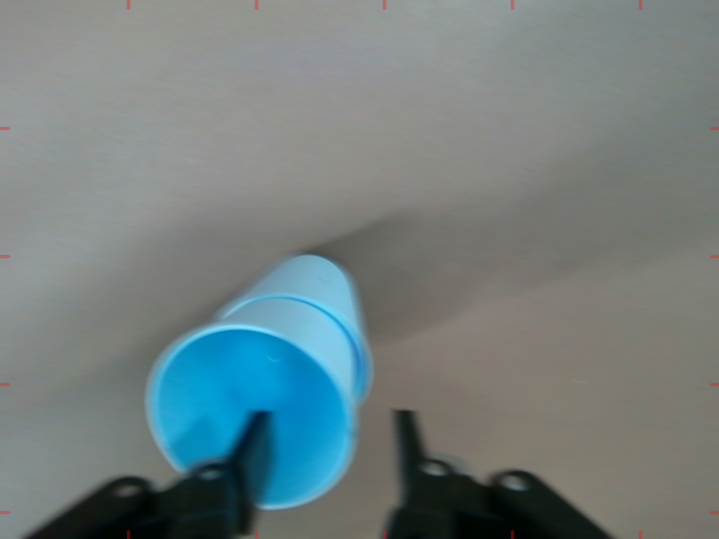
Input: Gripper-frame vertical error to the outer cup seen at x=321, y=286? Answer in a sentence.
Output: For the arm to point straight at the outer cup seen at x=321, y=286, its up/down shift in the gripper's own frame is 4.8 cm up.
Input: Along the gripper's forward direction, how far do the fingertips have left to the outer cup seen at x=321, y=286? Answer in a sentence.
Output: Moving straight along its axis, the tool tip reaches the level of the outer cup seen at x=321, y=286 after 4.1 cm.
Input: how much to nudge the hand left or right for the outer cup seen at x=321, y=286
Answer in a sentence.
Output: To line the gripper up with the outer cup seen at x=321, y=286, it needs to move 0.8 cm to the left.
